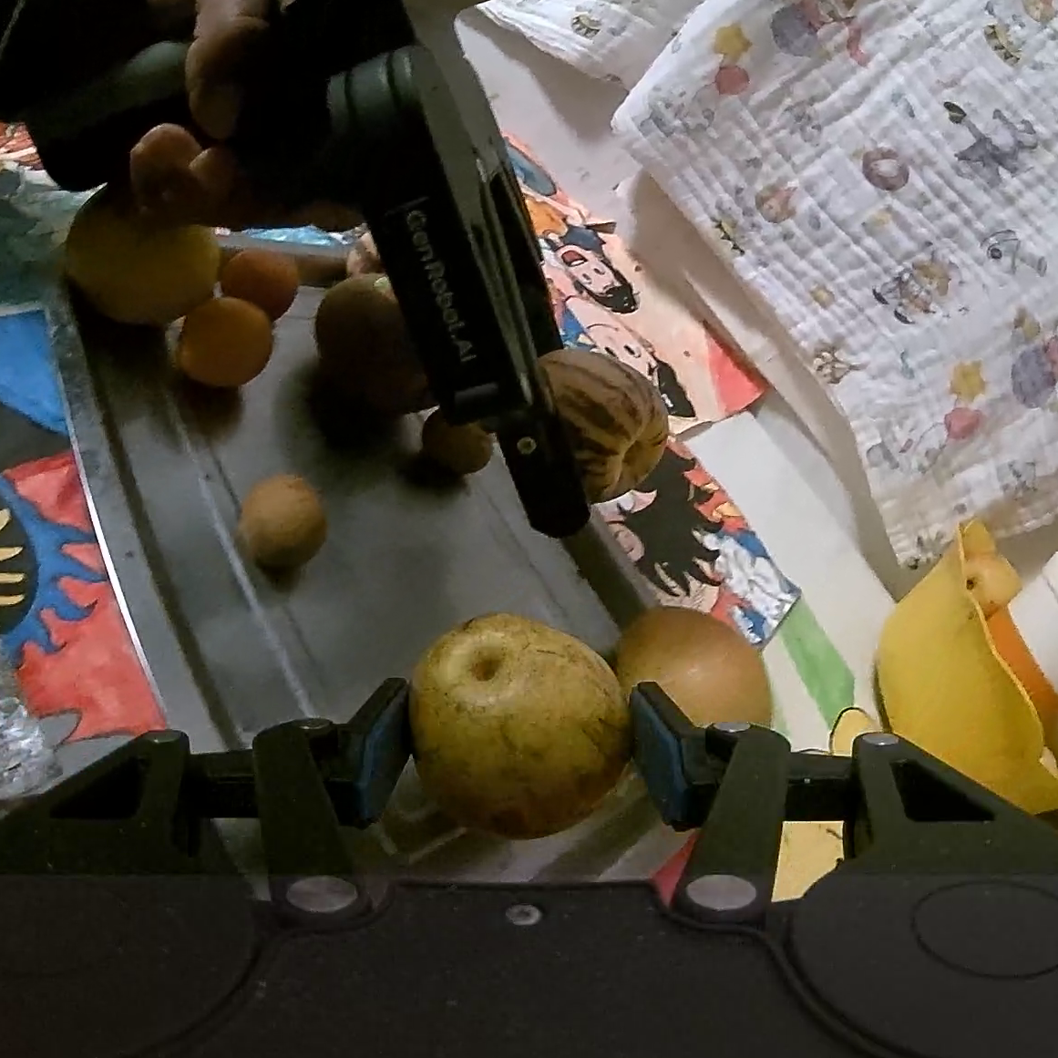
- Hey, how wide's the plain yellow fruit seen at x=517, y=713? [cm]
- 4.2 centimeters
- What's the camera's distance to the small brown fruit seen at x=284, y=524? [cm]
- 18.9 centimeters
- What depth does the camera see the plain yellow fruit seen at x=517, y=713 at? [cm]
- 12.0 centimeters
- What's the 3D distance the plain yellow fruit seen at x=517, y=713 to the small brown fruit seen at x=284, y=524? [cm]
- 10.3 centimeters
